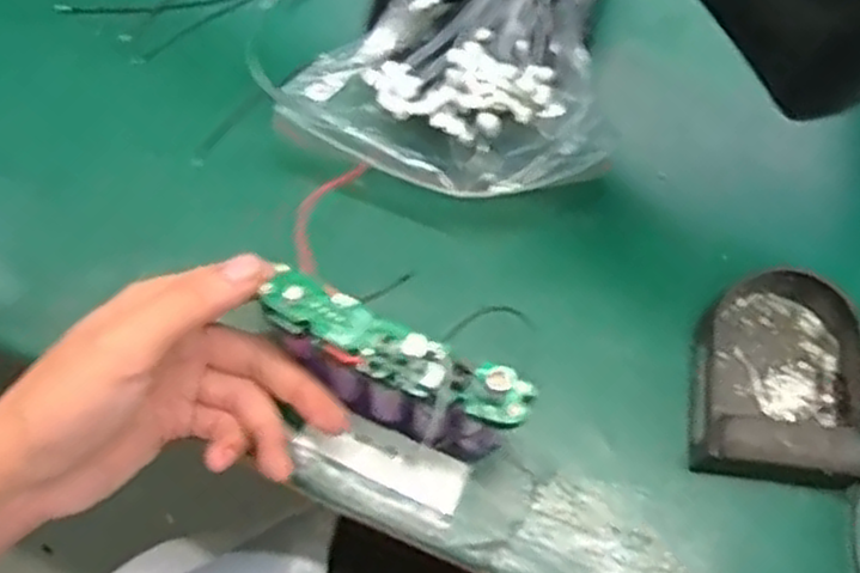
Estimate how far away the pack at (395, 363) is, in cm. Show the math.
Endpoints: (256, 299), (524, 421)
Physical span ≈ 13.0 cm
Span in pixels = √((524 - 256)² + (421 - 299)²) = 294 px
Focal length ≈ 880 px
Depth = focal length × physical span / span in pixels = 880 × 13.0 / 294 = 38.9 cm
